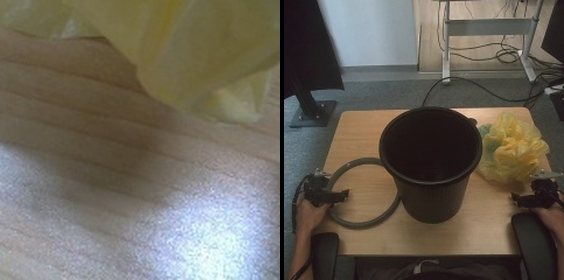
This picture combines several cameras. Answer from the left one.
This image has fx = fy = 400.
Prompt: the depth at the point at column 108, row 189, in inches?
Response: 4.1

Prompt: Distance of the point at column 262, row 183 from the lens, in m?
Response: 0.110

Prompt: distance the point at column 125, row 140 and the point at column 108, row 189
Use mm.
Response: 15

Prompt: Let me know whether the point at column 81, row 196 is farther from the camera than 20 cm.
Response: no

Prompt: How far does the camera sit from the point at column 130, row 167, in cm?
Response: 10.7

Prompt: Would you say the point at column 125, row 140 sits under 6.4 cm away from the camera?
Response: no

